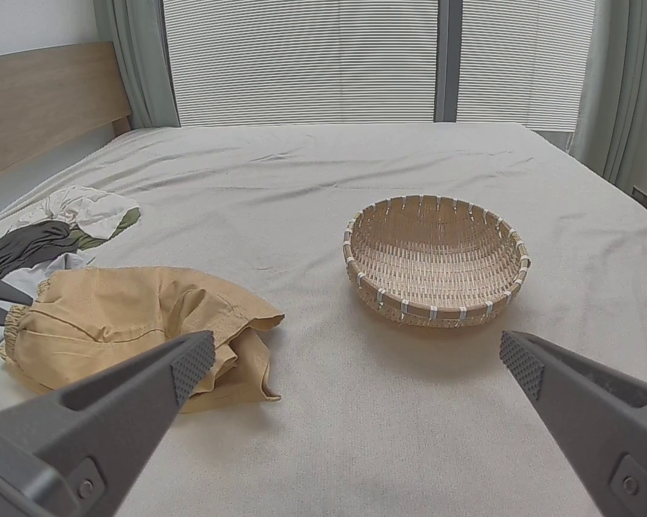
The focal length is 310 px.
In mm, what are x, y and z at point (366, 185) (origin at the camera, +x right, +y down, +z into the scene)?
(108, -181, 760)

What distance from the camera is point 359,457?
0.295 meters

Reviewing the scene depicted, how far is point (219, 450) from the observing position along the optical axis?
0.312 metres

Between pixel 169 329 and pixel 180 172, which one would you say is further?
pixel 180 172

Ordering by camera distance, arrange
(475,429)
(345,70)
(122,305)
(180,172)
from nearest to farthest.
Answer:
(475,429)
(122,305)
(180,172)
(345,70)

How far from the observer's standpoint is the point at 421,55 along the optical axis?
1.178 meters

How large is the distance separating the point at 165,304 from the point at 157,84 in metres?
1.367

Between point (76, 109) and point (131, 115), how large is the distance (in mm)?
360

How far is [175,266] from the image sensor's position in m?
0.564

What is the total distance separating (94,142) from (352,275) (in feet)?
5.071

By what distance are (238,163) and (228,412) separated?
2.539 feet

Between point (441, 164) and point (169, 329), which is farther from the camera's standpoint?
point (441, 164)

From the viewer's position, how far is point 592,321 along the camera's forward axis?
1.173 feet

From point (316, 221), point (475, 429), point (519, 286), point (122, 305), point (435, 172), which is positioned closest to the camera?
point (475, 429)

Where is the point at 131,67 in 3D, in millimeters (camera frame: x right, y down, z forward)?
(-980, -864, 1208)

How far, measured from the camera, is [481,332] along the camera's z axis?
38.6 centimetres

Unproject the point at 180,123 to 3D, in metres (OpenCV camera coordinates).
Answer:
(-0.765, -0.662, 1.447)

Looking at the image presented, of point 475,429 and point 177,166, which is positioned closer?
point 475,429

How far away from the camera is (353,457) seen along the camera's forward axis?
29.6 centimetres

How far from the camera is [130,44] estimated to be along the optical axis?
1133 mm

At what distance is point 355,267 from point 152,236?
1.574 ft

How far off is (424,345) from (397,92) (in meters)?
1.289

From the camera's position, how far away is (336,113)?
4.534 feet
